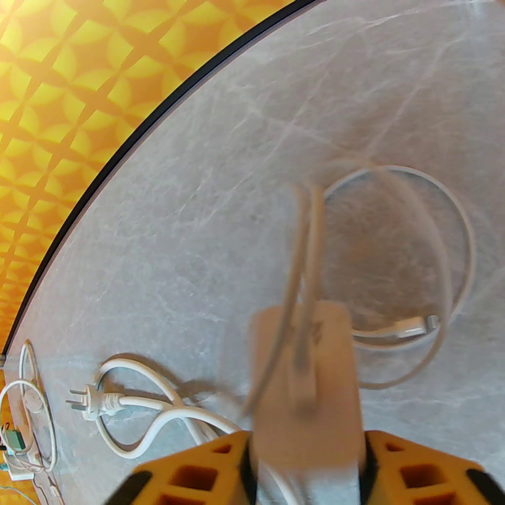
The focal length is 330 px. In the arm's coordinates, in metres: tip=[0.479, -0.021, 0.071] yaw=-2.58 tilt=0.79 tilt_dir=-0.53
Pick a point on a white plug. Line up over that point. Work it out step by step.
White plug: at (306, 375)
Spot straight below the gripper: (307, 435)
Gap right in the image ≈ 0.003 m
Gap up in the image ≈ 0.019 m
Image right, in the arm's axes = (cos(yaw), sin(yaw)) = (cos(-2.58), sin(-2.58)) = (-0.846, -0.533)
Image up, in the arm's axes = (-sin(yaw), cos(yaw)) = (0.533, -0.846)
Move = gap right × image right + gap up × image up = 0.003 × (-0.846, -0.533) + 0.019 × (0.533, -0.846) = (0.008, -0.018) m
Target = tip + move = (0.479, -0.021) + (0.008, -0.018) = (0.487, -0.039) m
Length of the move = √(0.008² + (-0.018)²) = 0.01970 m
Already lined up (within 0.02 m)? 0.01970 < 0.02, so yes
